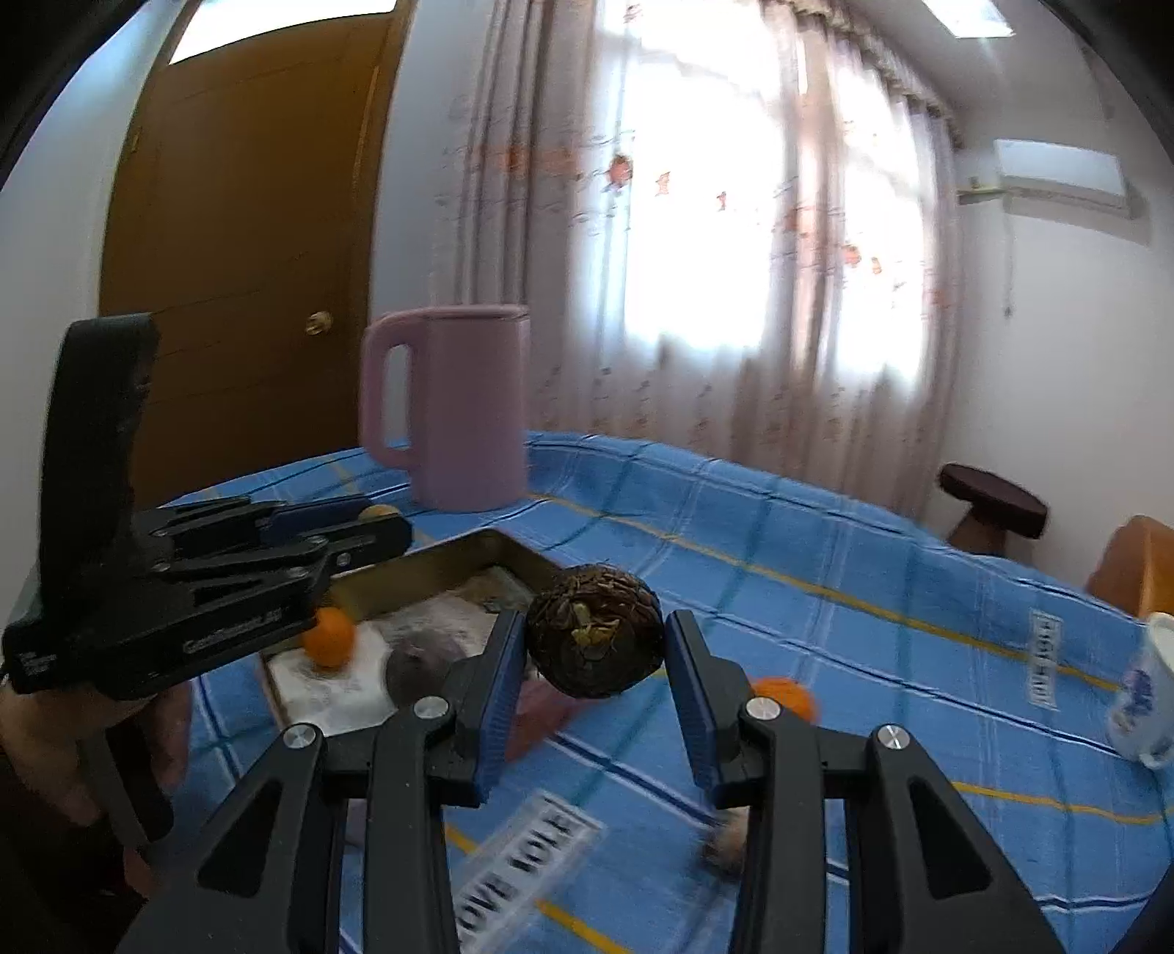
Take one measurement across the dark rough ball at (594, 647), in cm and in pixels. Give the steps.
True size ≈ 3.7 cm
Edge pixels: (594, 563), (594, 699)
Apparent size = 699 - 563 = 136 px
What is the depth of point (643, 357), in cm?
117.7
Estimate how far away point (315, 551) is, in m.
0.133
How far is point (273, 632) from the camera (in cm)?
10.3
